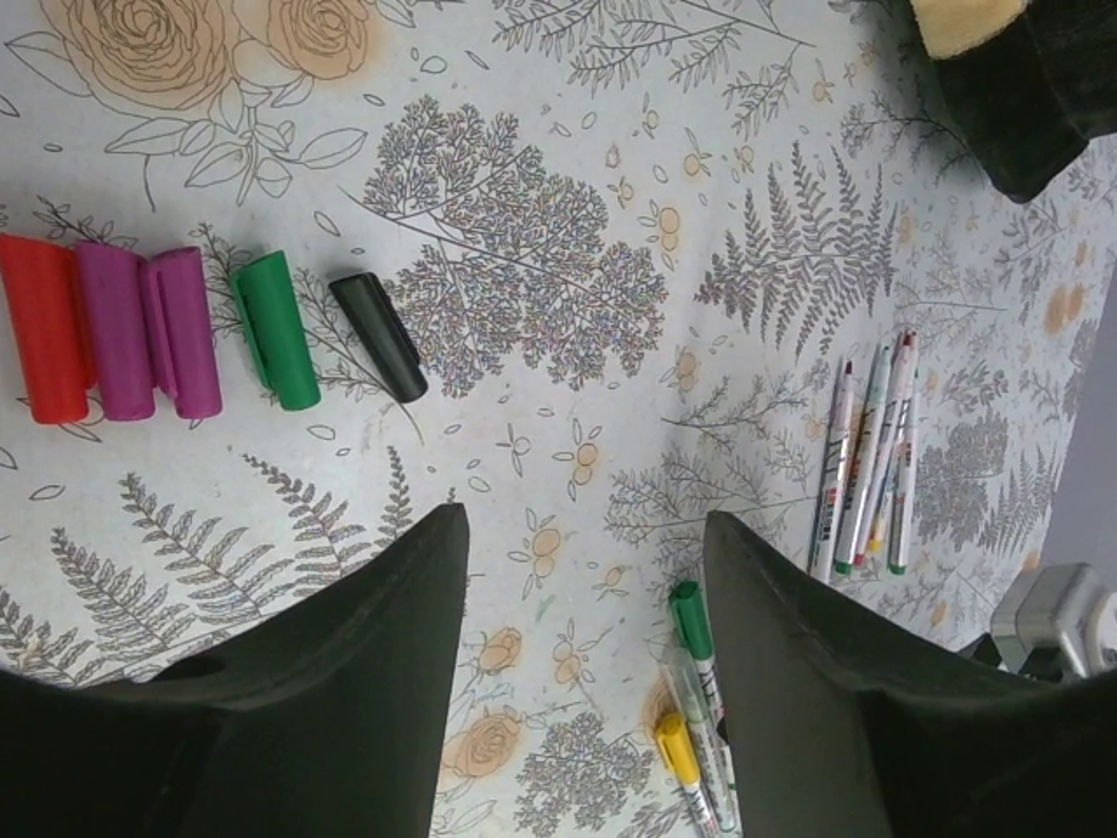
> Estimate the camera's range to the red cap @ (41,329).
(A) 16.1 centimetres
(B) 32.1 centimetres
A
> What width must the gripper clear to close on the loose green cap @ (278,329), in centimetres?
1.5 centimetres
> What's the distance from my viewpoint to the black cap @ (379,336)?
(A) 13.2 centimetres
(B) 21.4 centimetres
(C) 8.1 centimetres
B
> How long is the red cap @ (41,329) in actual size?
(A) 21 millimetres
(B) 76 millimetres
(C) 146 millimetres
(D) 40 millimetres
D
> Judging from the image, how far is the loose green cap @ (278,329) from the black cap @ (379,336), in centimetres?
2.8 centimetres
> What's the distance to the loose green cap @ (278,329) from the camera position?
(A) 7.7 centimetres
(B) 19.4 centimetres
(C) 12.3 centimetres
B
